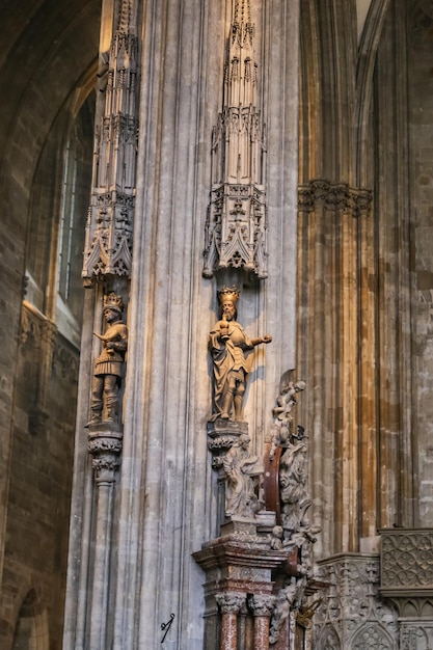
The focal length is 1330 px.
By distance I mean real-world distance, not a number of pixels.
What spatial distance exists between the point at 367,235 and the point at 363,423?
3.18 metres

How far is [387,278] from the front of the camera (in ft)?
71.5

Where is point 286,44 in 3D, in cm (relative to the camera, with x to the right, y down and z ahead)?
(72, -292, 1382)

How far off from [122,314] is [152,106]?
7.00ft

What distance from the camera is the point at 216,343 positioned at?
12430 mm

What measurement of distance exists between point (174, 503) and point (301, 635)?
6.40ft

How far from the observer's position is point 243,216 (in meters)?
12.8

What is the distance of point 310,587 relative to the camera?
1281 cm

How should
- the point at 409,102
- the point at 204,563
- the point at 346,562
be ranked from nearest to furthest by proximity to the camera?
the point at 204,563 → the point at 346,562 → the point at 409,102

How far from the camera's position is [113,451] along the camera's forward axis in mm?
12359

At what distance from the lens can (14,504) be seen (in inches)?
917

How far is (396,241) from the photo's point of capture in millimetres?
22094

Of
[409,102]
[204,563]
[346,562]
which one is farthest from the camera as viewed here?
[409,102]

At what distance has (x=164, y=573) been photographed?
11.9 meters

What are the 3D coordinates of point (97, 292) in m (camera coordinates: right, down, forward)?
(-1.19, -0.33, 13.23)

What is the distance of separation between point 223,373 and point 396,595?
7630 mm

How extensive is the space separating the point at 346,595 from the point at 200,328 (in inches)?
306

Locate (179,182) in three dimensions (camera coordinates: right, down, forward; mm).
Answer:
(-366, -1400, 13039)

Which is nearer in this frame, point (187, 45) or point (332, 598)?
point (187, 45)

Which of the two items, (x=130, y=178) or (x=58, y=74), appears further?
(x=58, y=74)

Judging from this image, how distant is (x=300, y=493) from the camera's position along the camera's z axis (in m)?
12.2

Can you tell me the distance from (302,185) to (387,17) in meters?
3.79

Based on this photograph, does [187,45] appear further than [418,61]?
No
